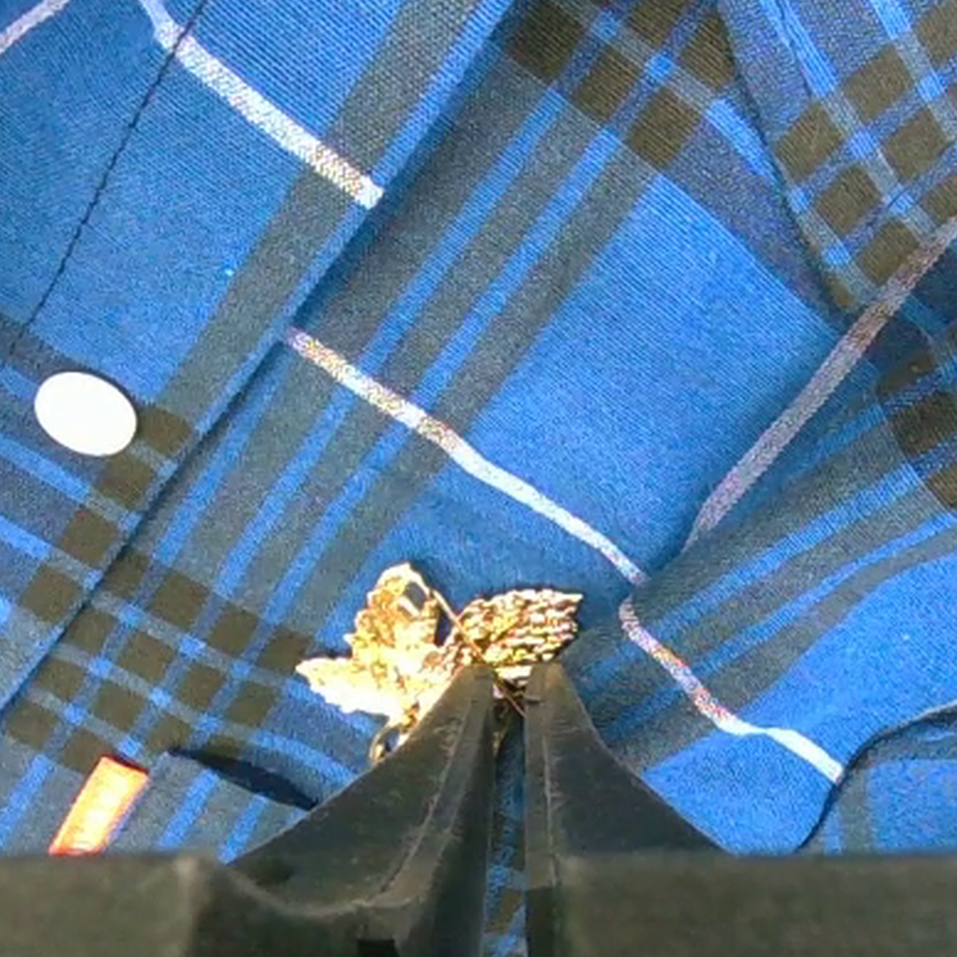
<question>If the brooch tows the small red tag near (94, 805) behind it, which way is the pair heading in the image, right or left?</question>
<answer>Right</answer>
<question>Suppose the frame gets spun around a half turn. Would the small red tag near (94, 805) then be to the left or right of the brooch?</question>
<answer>Right</answer>
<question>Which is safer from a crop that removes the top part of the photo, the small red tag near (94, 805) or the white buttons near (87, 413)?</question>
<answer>The small red tag</answer>
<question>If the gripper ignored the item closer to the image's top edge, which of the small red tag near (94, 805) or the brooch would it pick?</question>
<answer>The small red tag</answer>
